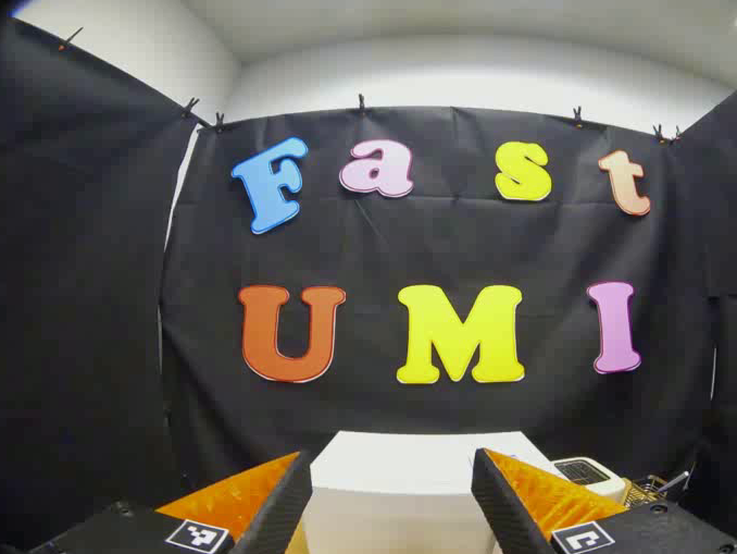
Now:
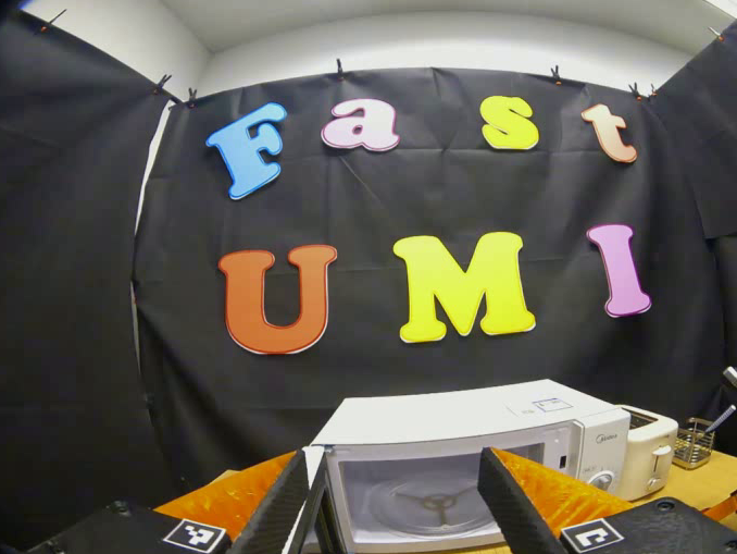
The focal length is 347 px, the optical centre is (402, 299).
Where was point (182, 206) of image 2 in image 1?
[206, 236]
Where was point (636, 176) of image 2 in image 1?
[646, 229]
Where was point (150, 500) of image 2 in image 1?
[154, 501]
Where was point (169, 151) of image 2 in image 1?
[196, 177]
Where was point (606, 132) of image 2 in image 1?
[621, 182]
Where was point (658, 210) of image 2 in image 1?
[663, 265]
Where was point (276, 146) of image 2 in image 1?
[296, 183]
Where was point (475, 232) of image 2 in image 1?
[477, 284]
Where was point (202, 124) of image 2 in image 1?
[229, 152]
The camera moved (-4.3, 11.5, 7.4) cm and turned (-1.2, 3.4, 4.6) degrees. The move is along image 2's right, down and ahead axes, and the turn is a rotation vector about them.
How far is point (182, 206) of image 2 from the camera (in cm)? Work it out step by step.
In image 1: (206, 236)
Lens distortion: too large to triangulate
Depth by eye ~ 81.5 cm
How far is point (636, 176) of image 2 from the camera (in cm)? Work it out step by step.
In image 1: (646, 229)
Lens distortion: too large to triangulate
Depth by eye ~ 88.8 cm
